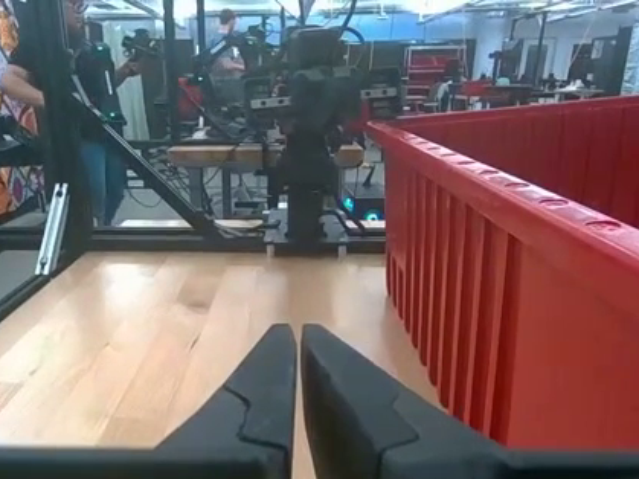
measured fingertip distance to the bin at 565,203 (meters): 0.130
